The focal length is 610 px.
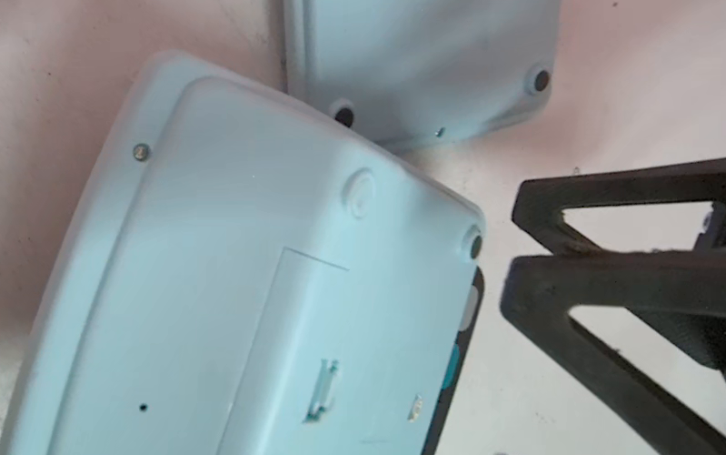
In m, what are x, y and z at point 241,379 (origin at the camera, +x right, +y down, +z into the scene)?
(-0.028, 0.031, 0.137)

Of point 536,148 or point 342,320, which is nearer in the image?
point 342,320

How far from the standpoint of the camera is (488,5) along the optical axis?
0.222 metres

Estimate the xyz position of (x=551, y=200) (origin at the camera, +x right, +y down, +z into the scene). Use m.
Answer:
(0.062, -0.010, 0.231)

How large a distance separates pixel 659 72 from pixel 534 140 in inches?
3.39

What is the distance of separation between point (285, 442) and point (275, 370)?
0.70 inches

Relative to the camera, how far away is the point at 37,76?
6.01 inches

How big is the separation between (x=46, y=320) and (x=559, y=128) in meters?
0.229

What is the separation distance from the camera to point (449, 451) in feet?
0.935

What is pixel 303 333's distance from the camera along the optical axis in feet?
0.463

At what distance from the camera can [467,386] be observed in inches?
11.19

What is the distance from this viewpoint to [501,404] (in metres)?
0.299

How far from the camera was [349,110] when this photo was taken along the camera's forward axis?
0.202 metres

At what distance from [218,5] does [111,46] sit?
0.121 ft

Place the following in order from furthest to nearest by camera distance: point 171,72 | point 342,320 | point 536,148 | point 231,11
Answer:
1. point 536,148
2. point 231,11
3. point 342,320
4. point 171,72

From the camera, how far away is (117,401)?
0.132 metres

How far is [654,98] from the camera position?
324mm

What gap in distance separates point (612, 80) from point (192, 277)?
236mm

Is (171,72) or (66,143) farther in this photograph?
(66,143)

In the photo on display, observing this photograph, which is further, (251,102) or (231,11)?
(231,11)

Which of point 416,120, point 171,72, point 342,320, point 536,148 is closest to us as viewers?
point 171,72

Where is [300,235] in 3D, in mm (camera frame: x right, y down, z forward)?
(-15, 1, 139)
